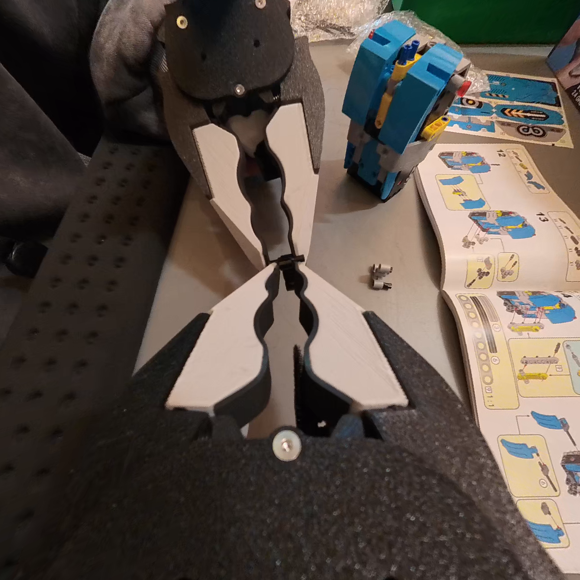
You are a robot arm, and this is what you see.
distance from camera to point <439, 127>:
0.180 metres.
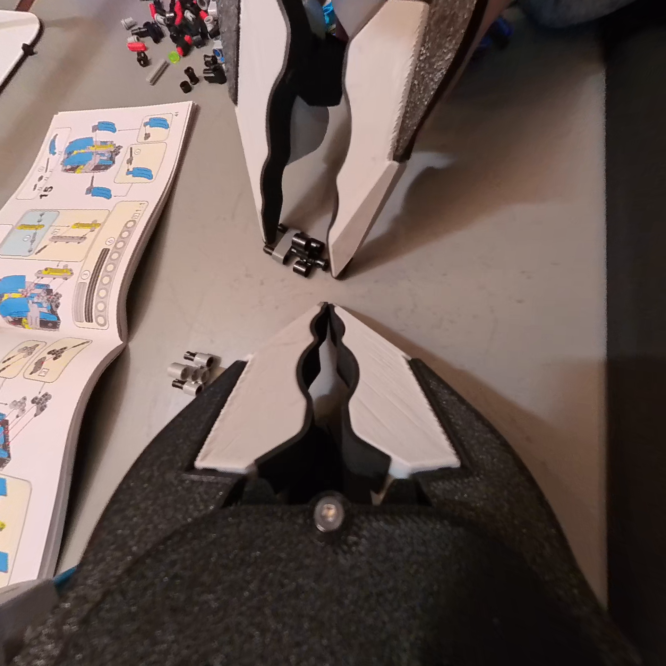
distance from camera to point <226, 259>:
0.175 metres.
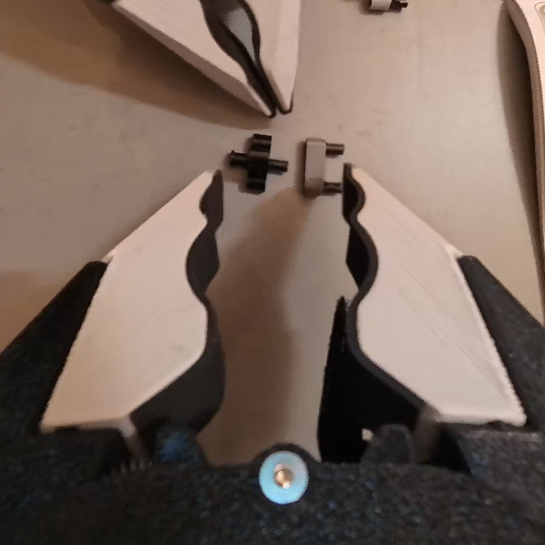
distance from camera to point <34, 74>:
0.162 metres.
